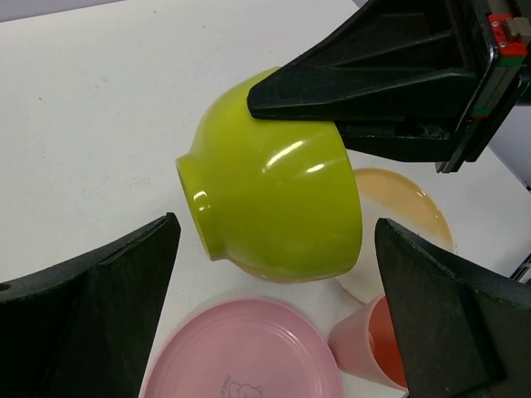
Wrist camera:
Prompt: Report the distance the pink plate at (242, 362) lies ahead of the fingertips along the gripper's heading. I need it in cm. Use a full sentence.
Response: The forward distance from the fingertips along the gripper's pointing direction to the pink plate at (242, 362) is 1.0 centimetres.

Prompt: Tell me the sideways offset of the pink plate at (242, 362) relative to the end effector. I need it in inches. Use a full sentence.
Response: Measured left/right from the fingertips, the pink plate at (242, 362) sits 1.8 inches left.

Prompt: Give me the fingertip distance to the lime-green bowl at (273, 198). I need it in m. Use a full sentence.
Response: Right now, the lime-green bowl at (273, 198) is 0.018 metres from the gripper tips.

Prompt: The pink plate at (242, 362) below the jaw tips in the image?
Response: Yes.

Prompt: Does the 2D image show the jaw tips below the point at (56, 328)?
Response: No.

